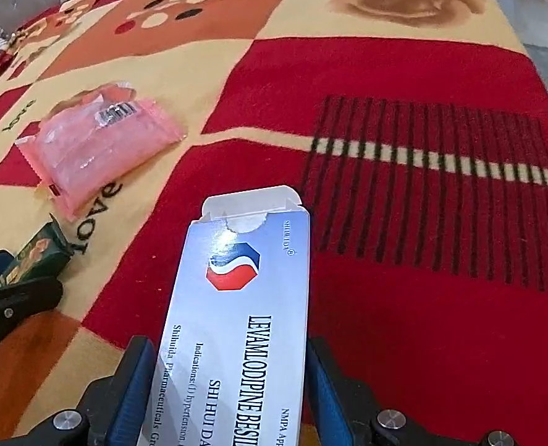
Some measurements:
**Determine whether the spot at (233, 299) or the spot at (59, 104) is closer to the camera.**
The spot at (233, 299)

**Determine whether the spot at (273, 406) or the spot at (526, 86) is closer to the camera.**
The spot at (273, 406)

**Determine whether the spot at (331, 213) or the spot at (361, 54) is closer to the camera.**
The spot at (331, 213)

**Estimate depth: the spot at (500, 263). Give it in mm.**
144 mm

